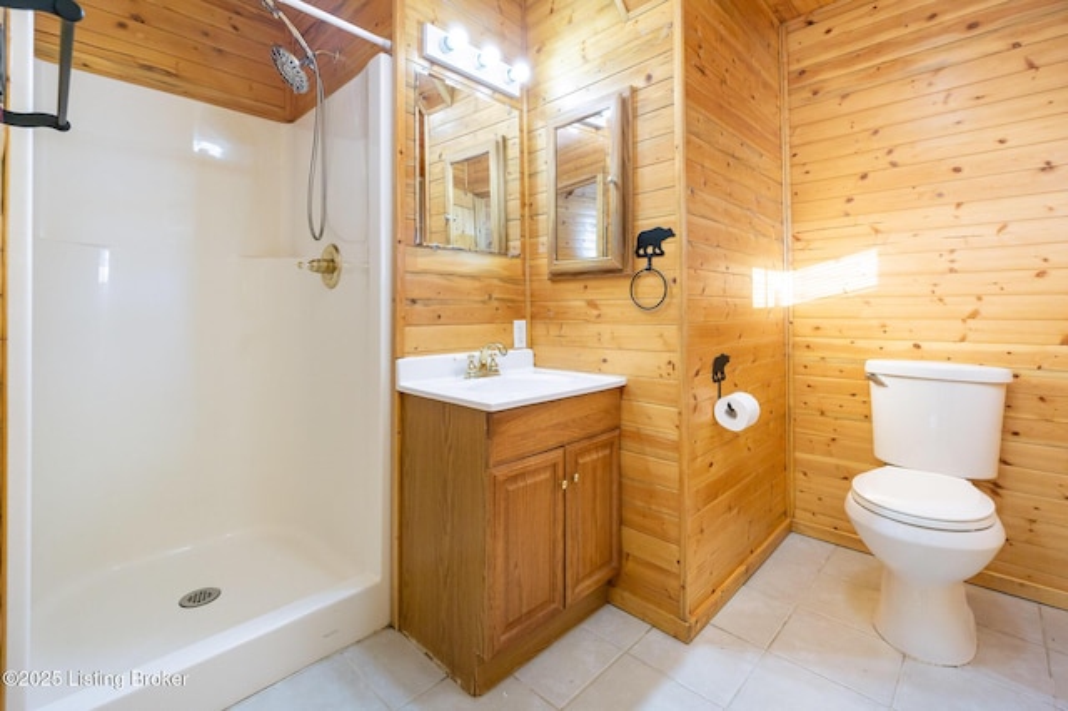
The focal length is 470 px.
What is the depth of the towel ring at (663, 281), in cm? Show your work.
Opposite edges: (663, 273), (633, 304)
Real span ~ 15.2 cm
Span in the image = sqrt((663 - 633)**2 + (304 - 273)**2) = 43 px
Distance = focal length * real span / span in the image = 470 * 15.2 / 43 = 166.1 cm
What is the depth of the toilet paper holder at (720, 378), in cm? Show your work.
Opposite edges: (727, 354), (717, 398)
Real span ~ 16.9 cm
Span in the image = sqrt((727 - 717)**2 + (398 - 354)**2) = 45 px
Distance = focal length * real span / span in the image = 470 * 16.9 / 45 = 176.5 cm
